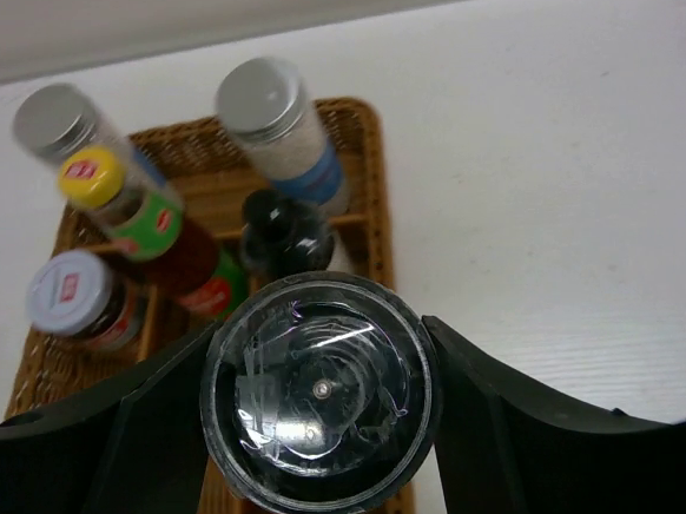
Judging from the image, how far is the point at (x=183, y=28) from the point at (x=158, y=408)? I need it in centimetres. 63.8 centimeters.
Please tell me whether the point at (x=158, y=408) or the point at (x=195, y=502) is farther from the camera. The point at (x=195, y=502).
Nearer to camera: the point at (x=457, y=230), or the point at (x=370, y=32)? The point at (x=457, y=230).
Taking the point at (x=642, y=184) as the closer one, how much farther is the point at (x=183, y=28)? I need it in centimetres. 22.4 centimeters.
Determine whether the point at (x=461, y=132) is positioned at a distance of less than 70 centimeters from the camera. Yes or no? Yes.
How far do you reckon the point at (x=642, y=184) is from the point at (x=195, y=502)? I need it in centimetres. 41.3 centimeters.
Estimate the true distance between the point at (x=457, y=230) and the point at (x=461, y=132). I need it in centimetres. 10.8 centimeters.
